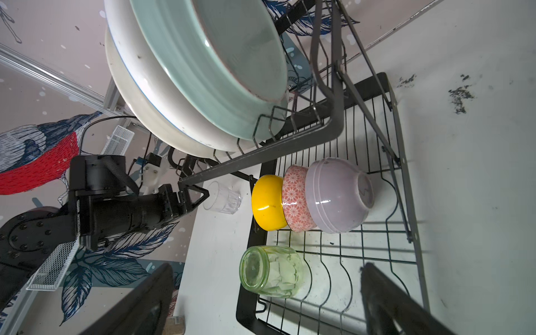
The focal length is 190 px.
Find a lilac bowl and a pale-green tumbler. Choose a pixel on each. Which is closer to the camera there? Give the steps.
Lilac bowl: pixel (336, 194), depth ≈ 25.5 cm
Pale-green tumbler: pixel (269, 271), depth ≈ 29.4 cm
Depths: 25.5 < 29.4
Answer: lilac bowl
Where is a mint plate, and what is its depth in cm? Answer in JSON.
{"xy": [220, 58], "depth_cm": 14.6}
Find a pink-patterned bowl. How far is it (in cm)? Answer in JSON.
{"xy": [296, 197], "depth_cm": 29.8}
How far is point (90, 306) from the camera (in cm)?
55.0
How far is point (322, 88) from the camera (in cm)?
12.8
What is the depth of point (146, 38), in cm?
12.4
